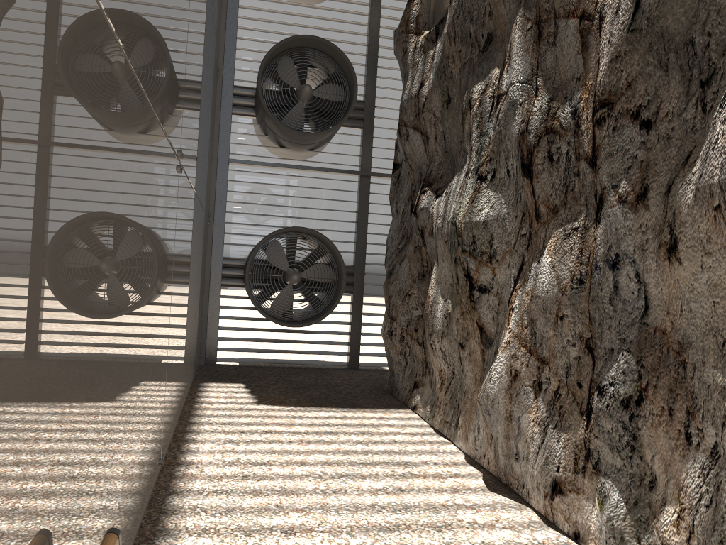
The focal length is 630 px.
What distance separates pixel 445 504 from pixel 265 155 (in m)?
7.93

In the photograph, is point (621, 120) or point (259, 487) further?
point (259, 487)

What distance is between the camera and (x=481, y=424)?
19.3ft

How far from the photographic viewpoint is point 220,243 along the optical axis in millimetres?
11038

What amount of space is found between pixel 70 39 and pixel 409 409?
720cm

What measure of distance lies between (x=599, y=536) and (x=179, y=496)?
295 cm

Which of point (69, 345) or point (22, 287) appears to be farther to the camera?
point (69, 345)

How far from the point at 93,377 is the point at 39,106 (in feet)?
3.66

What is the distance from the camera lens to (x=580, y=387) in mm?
4504

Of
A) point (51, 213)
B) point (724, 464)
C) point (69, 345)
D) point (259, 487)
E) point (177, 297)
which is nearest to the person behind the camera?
point (51, 213)

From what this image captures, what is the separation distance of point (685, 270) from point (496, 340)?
8.29 feet

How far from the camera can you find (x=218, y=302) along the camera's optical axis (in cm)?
1104

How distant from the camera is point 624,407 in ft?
12.6

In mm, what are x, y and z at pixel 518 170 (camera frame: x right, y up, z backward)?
(1359, 889, -5492)

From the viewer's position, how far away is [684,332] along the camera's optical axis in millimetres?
3492

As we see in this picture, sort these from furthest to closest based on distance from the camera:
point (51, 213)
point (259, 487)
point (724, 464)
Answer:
point (259, 487) → point (724, 464) → point (51, 213)

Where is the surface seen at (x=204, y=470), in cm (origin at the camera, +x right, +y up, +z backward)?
(-134, -167, -532)

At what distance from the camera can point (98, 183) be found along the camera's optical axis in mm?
2126

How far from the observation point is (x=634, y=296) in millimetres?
3917

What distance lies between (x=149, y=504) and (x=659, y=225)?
152 inches

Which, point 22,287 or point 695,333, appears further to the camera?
point 695,333

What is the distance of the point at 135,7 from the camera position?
2.60m

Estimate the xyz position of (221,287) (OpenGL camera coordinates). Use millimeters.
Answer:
(-2501, -257, -11117)
